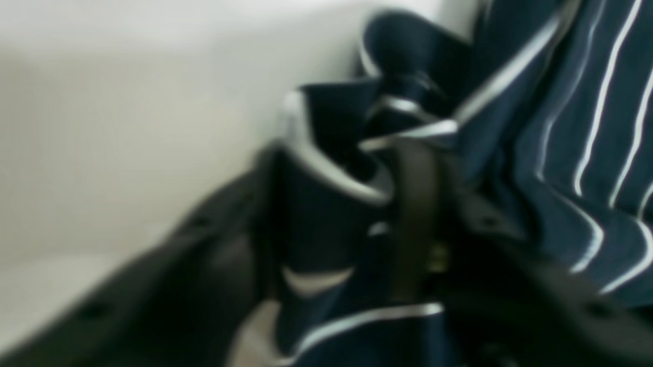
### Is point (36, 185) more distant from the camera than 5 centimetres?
yep

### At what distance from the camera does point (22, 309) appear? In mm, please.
101 millimetres

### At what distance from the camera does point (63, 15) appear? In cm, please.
9.1 centimetres

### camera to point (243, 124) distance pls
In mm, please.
112 millimetres

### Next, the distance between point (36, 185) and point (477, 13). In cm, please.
13.2 centimetres

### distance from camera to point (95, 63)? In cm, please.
9.5 centimetres

